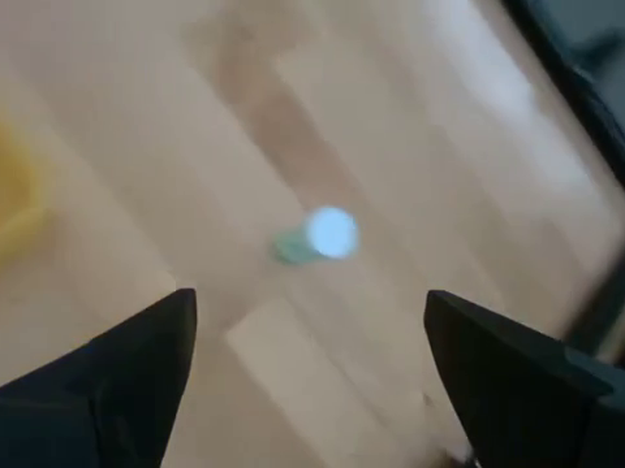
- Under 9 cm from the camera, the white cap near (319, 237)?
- No
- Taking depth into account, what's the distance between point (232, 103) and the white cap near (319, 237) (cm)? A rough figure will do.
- approx 12 cm
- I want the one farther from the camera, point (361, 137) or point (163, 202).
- Probably point (361, 137).
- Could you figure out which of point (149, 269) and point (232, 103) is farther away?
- Point (232, 103) is farther.
